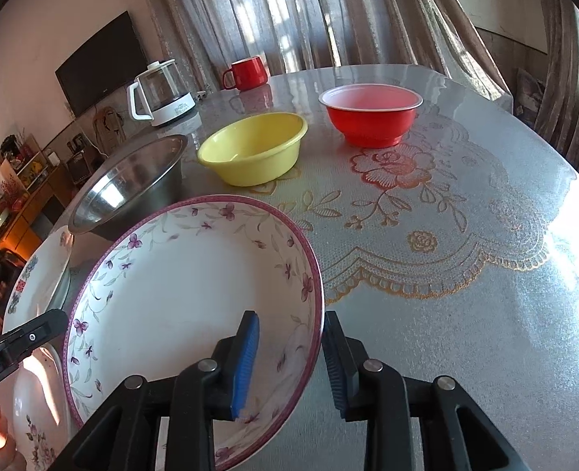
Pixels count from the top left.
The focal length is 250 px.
The z-distance from the camera to the table at (456,293) is 12.6 centimetres.
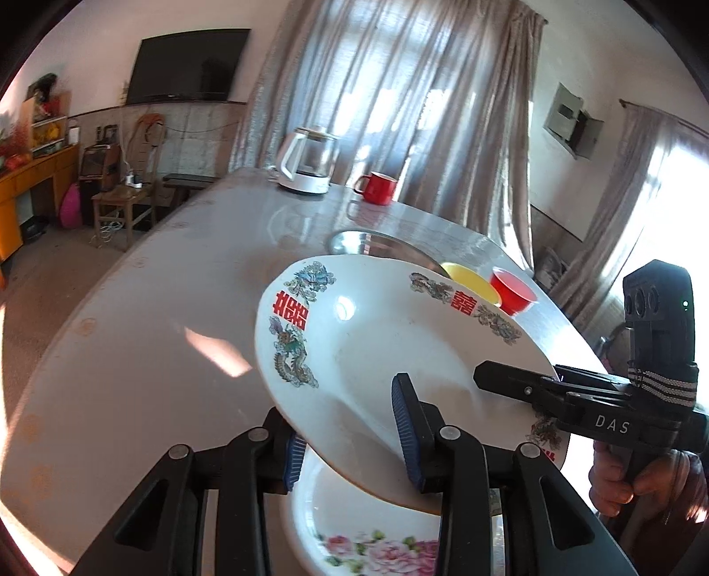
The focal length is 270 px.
The z-distance from the camera to the surface at (404,323) is 19.3 centimetres.
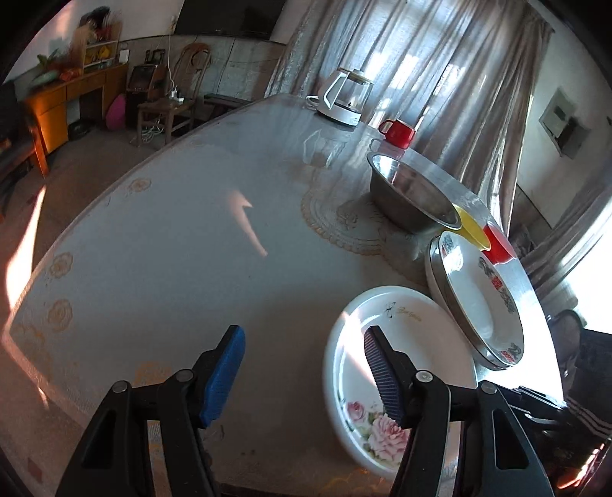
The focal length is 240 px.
The z-distance from the camera to the red mug at (397,132) is 63.4 centimetres.
